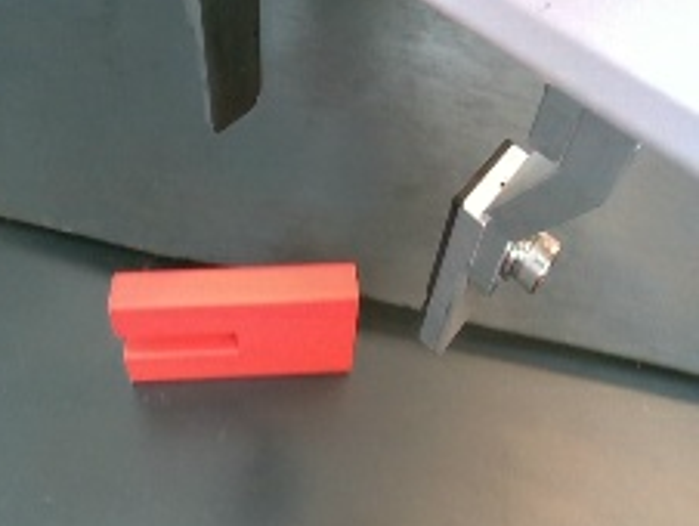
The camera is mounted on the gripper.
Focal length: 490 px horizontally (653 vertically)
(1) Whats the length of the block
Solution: 9.9 cm.
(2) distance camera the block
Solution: 20.0 cm.
